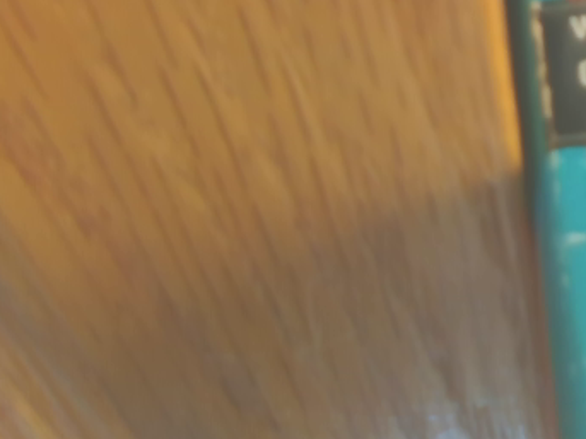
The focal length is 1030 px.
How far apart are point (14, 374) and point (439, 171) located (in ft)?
0.234

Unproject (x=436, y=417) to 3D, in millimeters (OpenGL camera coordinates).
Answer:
(18, -25, -130)

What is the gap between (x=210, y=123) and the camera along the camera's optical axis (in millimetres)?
97

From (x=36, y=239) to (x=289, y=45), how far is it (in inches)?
1.65

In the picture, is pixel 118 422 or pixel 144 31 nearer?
pixel 144 31

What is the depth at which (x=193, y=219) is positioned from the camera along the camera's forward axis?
0.108m

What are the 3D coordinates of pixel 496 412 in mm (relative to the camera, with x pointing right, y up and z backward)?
(25, -24, -128)

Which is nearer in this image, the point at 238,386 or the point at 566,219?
the point at 566,219

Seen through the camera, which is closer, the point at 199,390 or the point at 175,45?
the point at 175,45

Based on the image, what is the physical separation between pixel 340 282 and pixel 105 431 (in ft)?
0.169

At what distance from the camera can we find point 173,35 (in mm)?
90

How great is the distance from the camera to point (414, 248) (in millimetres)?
107

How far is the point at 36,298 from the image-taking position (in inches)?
4.88

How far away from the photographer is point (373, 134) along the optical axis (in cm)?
9.6

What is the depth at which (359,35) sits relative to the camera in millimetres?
88

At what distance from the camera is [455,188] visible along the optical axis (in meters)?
0.101

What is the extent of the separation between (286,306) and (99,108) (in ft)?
0.109

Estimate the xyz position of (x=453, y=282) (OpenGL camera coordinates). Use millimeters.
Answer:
(17, -7, -111)

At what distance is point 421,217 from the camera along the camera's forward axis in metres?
0.104

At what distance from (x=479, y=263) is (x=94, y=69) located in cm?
4.4
